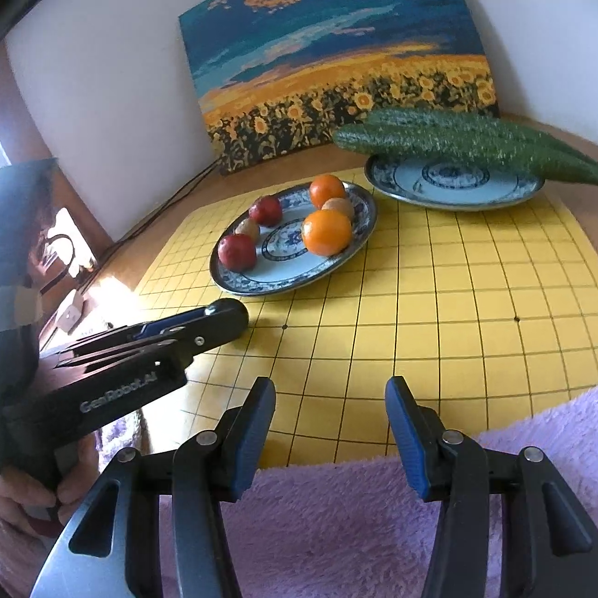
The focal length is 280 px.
The wrinkled red fruit seen at (237, 253), compared to the orange seen at (327, 230), appears on the left side in the image.
Vertical direction in the photo, the sunflower painting seen at (280, 71) to the orange seen at (327, 230): down.
toward the sunflower painting seen at (280, 71), the camera-relative depth direction for the orange seen at (327, 230): farther
the depth move for the wrinkled red fruit seen at (237, 253) to reach the sunflower painting seen at (280, 71), relative to the camera, is farther
In image terms, the vertical direction the wrinkled red fruit seen at (237, 253) must move to reach the sunflower painting seen at (280, 71) is up.
